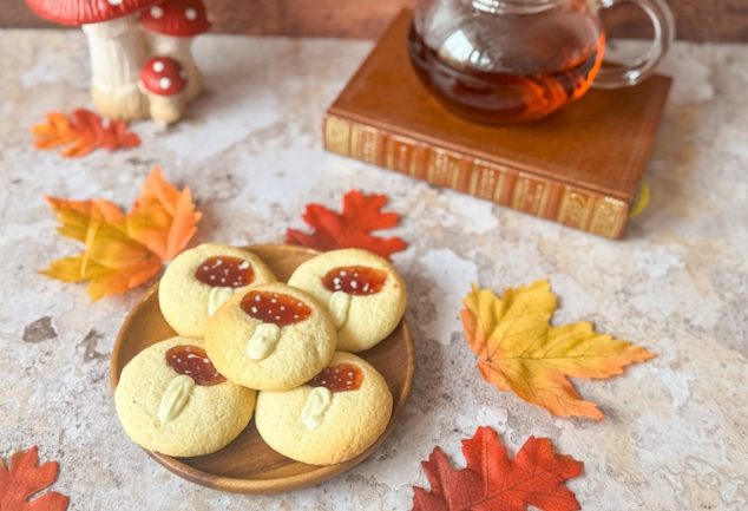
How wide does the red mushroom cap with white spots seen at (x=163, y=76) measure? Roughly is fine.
Close to 3 cm.
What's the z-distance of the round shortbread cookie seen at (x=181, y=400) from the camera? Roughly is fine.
It's 62 cm away.
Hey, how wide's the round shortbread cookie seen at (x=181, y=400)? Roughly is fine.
Maybe 7 cm.
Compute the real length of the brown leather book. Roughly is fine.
It comes to about 20 cm.
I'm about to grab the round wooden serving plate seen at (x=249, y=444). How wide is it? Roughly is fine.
Best guess: 15 cm.
